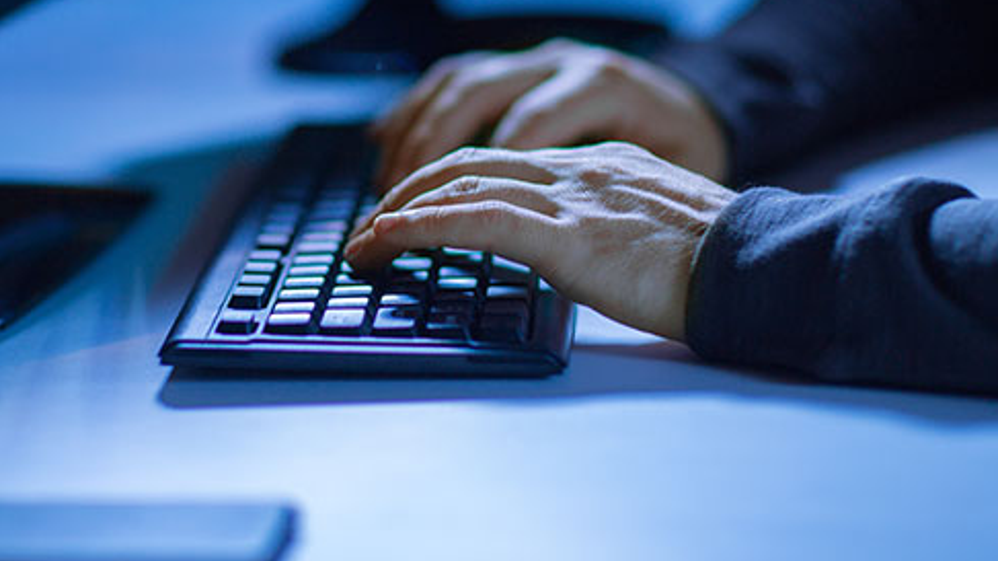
Find the distance between the monitor stand at column 430, row 25 and the camera. Measure in centimetres. I'd estimate 127.9 cm.
How far into the scene is the black keyboard, counting from the camera in centimetres? That's 81.5 cm.
